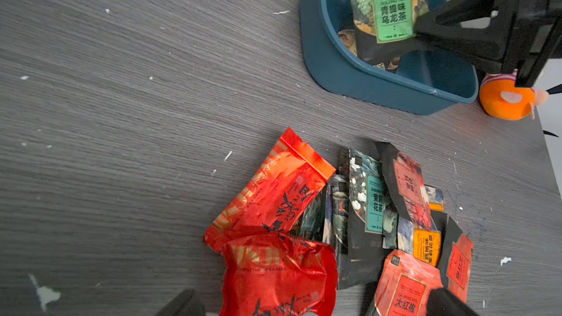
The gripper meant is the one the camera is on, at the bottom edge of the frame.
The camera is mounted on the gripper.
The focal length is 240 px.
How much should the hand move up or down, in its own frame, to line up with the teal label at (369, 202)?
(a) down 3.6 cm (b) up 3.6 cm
(a) down 3.6 cm
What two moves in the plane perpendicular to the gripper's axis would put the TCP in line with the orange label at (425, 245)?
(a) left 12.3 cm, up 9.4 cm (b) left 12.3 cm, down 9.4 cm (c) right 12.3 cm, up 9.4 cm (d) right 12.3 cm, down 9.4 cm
(d) right 12.3 cm, down 9.4 cm
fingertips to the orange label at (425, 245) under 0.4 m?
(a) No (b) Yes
(b) Yes
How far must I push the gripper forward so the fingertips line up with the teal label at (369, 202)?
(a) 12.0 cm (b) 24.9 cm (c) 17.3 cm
(a) 12.0 cm
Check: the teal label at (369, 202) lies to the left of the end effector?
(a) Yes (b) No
(b) No
